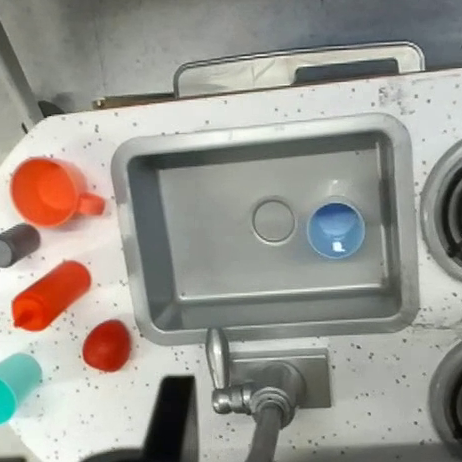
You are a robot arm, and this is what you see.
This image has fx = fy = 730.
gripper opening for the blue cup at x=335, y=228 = 1.8 inches.
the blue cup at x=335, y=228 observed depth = 23.7 inches.
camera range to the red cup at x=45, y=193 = 23.7 inches.
